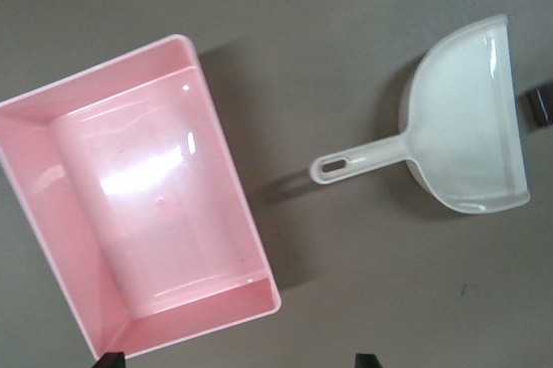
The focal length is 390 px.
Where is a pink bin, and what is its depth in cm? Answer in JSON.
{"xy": [113, 152], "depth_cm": 52.3}
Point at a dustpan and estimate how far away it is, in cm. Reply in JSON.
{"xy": [458, 142], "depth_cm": 51.5}
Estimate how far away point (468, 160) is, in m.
0.52
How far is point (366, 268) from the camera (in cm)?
55.3
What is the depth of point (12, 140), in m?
0.45
